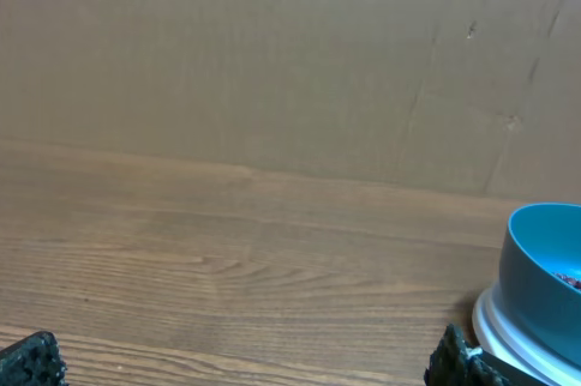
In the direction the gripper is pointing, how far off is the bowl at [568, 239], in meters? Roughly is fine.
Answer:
0.24 meters.
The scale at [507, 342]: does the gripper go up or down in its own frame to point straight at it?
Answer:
Down.
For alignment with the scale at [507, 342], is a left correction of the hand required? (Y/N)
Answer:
N.
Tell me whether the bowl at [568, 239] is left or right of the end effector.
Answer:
Right.
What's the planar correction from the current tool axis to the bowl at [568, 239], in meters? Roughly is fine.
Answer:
Right: 0.29 meters, then down: 0.10 meters.
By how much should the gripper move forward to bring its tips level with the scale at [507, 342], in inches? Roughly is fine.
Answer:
6 inches.
